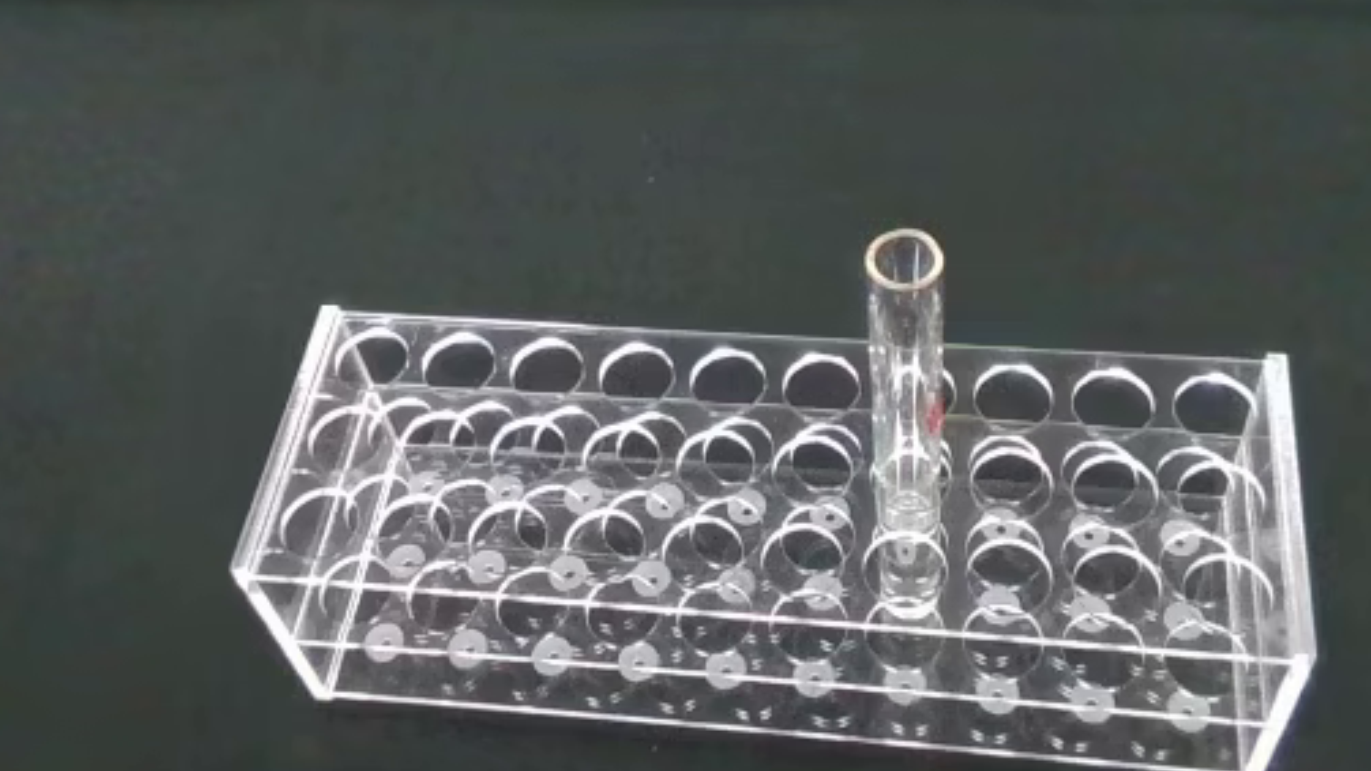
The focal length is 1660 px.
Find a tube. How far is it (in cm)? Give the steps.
Location: (909, 399)
Opposite edges: (872, 429), (940, 428)
Apparent span = sqrt((940 - 872)^2 + (429 - 428)^2) = 68 px
True span: about 1.6 cm
Depth = focal length * true span / apparent span = 1660 * 1.6 / 68 = 39.1 cm
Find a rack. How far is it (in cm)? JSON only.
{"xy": [764, 548], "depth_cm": 44.5}
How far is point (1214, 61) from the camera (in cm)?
57.3
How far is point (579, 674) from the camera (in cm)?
45.4
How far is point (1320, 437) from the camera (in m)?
0.480
